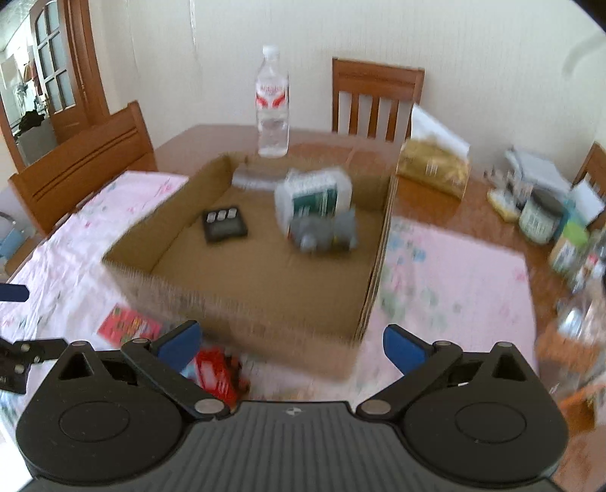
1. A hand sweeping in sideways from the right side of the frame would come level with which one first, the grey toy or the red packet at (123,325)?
the grey toy
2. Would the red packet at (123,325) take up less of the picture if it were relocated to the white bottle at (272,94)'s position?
yes
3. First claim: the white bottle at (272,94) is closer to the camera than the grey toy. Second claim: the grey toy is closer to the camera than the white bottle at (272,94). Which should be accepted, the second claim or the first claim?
the second claim
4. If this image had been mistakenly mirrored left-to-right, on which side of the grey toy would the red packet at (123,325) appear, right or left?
right
